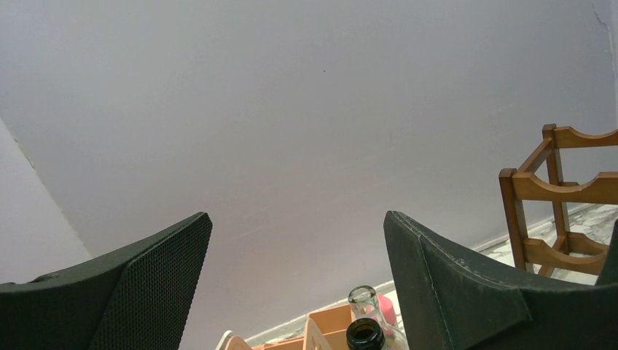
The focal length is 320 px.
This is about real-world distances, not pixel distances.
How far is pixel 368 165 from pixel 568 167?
1.651 feet

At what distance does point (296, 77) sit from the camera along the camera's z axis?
598 millimetres

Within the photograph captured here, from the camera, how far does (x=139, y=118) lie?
1.898 ft

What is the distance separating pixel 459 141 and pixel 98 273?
71.4 cm

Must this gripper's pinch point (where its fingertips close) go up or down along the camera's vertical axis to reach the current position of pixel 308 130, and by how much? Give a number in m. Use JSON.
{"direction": "up", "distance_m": 0.115}

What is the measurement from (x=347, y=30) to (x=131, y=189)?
514 mm

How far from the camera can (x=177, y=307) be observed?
0.11 m

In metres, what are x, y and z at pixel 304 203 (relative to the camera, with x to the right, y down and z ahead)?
(-0.015, 0.052, 0.662)

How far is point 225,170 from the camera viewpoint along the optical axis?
2.045 feet

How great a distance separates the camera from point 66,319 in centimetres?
6.1

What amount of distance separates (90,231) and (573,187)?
0.81 metres

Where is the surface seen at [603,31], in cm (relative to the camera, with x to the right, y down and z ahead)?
(62.1, -31.3, 66.7)

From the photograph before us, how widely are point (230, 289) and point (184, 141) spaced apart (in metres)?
0.33

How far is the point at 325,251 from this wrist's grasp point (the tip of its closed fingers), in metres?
0.57

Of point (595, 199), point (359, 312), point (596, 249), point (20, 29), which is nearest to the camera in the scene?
point (359, 312)

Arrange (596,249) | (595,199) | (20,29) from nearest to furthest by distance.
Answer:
1. (595,199)
2. (20,29)
3. (596,249)

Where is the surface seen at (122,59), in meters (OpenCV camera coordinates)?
(-0.336, -0.210, 0.551)

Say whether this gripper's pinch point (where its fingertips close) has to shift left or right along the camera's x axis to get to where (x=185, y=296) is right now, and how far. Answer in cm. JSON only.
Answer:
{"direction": "left", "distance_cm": 4.1}

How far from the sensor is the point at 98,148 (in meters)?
0.58

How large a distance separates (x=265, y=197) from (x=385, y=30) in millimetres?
402

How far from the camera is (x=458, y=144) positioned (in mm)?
679

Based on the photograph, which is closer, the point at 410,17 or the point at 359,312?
the point at 359,312

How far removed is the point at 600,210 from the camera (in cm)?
71.8

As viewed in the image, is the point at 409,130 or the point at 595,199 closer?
the point at 595,199

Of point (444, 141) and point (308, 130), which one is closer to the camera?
point (308, 130)

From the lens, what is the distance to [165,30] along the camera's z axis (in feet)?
1.80

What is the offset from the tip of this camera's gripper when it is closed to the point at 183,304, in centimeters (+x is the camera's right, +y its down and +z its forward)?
(-4.1, 2.8, -3.2)
